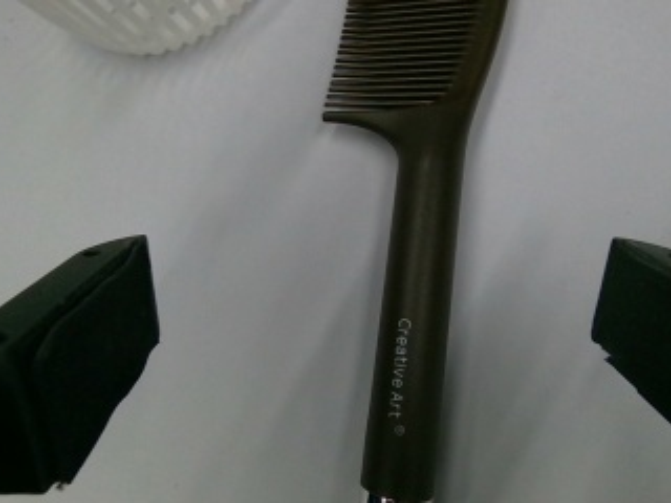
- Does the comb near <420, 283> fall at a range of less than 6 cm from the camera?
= No
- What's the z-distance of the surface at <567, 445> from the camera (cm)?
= 12.2
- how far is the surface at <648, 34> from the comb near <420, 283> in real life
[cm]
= 10.2
